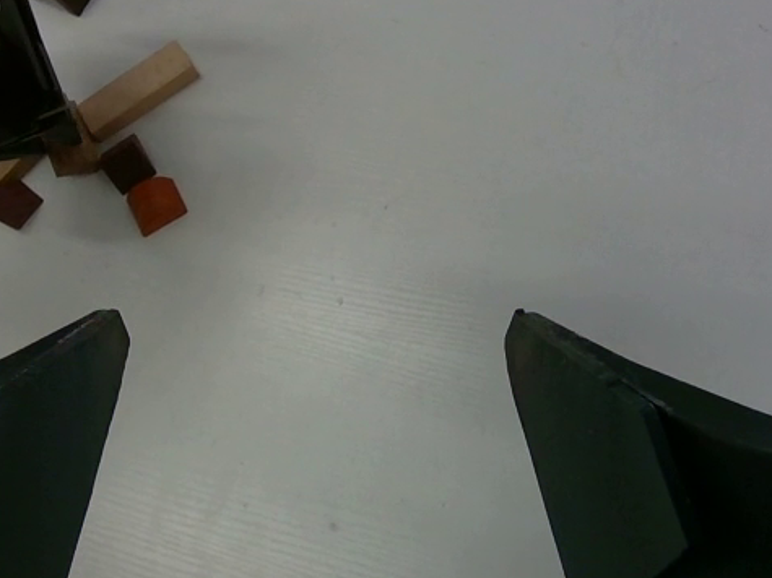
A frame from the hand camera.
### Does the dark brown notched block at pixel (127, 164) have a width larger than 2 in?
No

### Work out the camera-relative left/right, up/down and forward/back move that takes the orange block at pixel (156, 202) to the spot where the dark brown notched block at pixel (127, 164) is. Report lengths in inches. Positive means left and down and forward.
[0.9, -1.0, 0.3]

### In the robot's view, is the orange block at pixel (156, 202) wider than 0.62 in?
Yes

